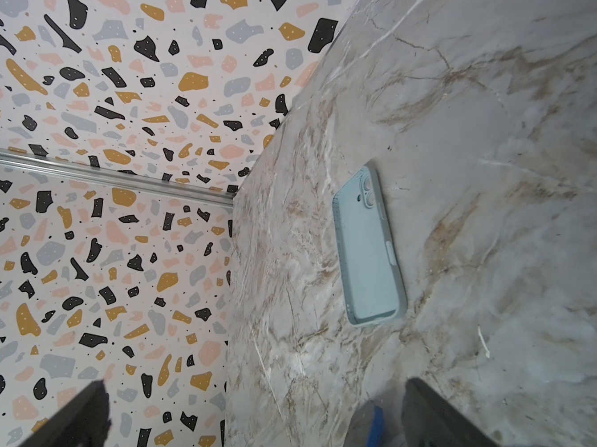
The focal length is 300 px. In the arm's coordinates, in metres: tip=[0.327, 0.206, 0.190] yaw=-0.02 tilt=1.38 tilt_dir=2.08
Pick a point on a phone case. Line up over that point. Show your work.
Phone case: pixel (376, 300)
Going straight down, the gripper lands at: (591, 407)
Gap right in the picture: about -0.122 m
Gap up in the picture: about 0.087 m
Picture right, in the arm's axes = (cos(yaw), sin(yaw)) = (cos(-0.02), sin(-0.02)) = (1.000, -0.020)
Picture up, in the arm's axes = (-sin(yaw), cos(yaw)) = (0.020, 1.000)
Move = gap right * picture right + gap up * picture up = -0.122 * (1.000, -0.020) + 0.087 * (0.020, 1.000) = (-0.120, 0.089) m
New position = tip + move = (0.327, 0.206) + (-0.120, 0.089) = (0.207, 0.295) m
Distance to move = sqrt((-0.120)^2 + 0.089^2) = 0.149 m
Already lined up (within 0.02 m)? 0.149 >= 0.02, so no
